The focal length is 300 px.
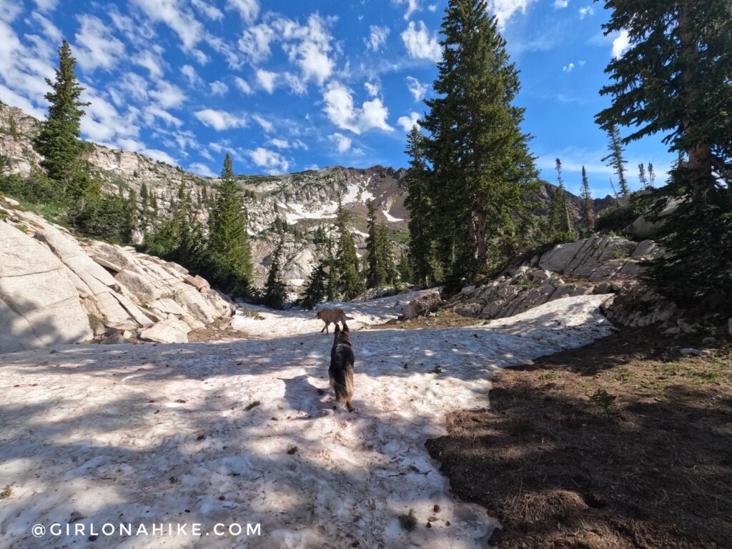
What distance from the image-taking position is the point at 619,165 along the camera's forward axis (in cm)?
5975

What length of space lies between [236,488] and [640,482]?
4743 mm

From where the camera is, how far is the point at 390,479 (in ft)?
13.4

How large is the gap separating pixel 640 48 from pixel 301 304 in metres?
34.8

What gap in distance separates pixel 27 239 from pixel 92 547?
13522 mm

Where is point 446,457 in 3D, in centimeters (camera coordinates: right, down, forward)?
(121, 276, 449)

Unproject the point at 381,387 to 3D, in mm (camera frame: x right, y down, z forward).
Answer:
(341, 2513, 6621)

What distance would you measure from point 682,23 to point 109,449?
1879 centimetres

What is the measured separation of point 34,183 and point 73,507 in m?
31.2

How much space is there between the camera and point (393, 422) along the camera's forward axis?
5387mm

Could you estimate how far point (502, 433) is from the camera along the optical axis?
499 centimetres

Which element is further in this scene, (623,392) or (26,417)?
(623,392)

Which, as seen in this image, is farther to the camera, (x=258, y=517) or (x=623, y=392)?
(x=623, y=392)

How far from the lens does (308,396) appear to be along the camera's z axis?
5.97m

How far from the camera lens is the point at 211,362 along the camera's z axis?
7.70 metres

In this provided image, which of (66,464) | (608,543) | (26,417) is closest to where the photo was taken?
(608,543)

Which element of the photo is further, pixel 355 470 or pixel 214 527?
pixel 355 470

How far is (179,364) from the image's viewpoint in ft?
24.4

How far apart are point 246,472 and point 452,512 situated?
8.29 feet

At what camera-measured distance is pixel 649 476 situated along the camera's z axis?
11.9 ft

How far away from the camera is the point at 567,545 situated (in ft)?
9.32

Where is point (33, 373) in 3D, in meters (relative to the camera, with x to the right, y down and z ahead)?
(-6.53, 1.95, 5.88)

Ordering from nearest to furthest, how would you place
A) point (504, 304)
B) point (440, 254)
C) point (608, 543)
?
point (608, 543), point (504, 304), point (440, 254)
